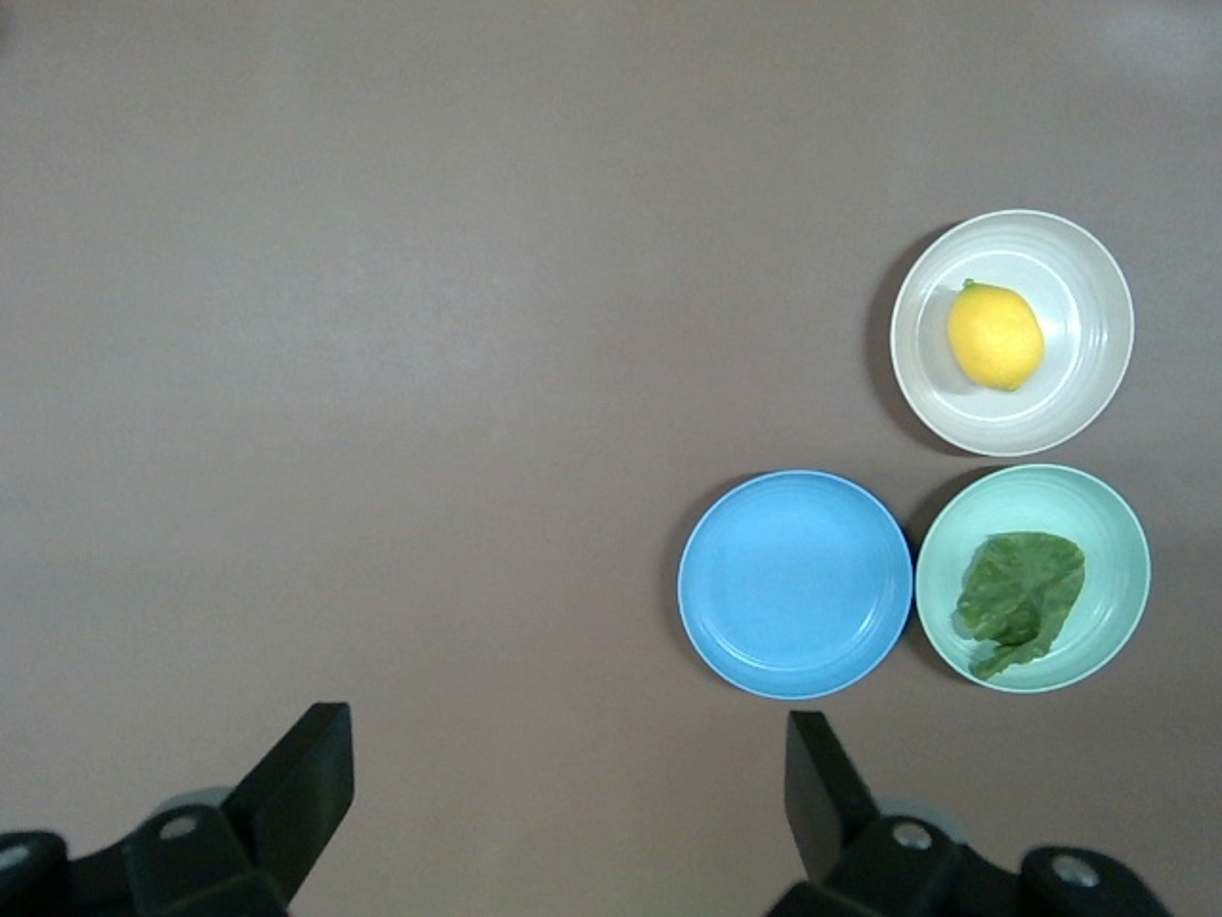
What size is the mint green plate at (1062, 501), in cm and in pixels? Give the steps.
Actual span ≈ 19.7 cm
Edges: (915, 578), (1150, 578)
Apparent span = 1150 − 915 = 235 px
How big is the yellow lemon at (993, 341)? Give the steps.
Actual span ≈ 7.6 cm
Edges: (983, 385), (1007, 289)
Apparent span = √((1007 − 983)² + (385 − 289)²) = 99 px
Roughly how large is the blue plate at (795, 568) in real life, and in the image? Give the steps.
Actual span ≈ 19.9 cm
Edges: (712, 668), (878, 502)
Apparent span = √((878 − 712)² + (668 − 502)²) = 235 px
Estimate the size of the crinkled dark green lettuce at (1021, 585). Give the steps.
Actual span ≈ 13.4 cm
Edges: (977, 674), (1047, 534)
Apparent span = √((1047 − 977)² + (674 − 534)²) = 157 px
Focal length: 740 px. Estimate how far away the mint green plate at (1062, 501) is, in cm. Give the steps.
Depth = focal length × actual span ÷ apparent span = 740 × 19.7 ÷ 235 = 62.0 cm
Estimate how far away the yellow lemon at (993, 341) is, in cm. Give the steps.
Depth = focal length × actual span ÷ apparent span = 740 × 7.6 ÷ 99 = 56.8 cm
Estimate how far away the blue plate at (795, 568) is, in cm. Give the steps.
Depth = focal length × actual span ÷ apparent span = 740 × 19.9 ÷ 235 = 62.7 cm
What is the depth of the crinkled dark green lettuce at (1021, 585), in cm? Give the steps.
Depth = focal length × actual span ÷ apparent span = 740 × 13.4 ÷ 157 = 63.2 cm
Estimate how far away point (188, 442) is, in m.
0.64
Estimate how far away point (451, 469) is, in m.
0.64
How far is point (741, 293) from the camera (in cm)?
62.0
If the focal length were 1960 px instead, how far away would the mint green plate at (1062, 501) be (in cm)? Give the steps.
Depth = focal length × actual span ÷ apparent span = 1960 × 19.7 ÷ 235 = 164.3 cm
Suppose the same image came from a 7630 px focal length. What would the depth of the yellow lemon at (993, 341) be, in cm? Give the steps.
Depth = focal length × actual span ÷ apparent span = 7630 × 7.6 ÷ 99 = 585.7 cm
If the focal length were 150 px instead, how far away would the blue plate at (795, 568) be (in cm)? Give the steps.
Depth = focal length × actual span ÷ apparent span = 150 × 19.9 ÷ 235 = 12.7 cm
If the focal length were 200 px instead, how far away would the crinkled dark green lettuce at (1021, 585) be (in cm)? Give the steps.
Depth = focal length × actual span ÷ apparent span = 200 × 13.4 ÷ 157 = 17.1 cm
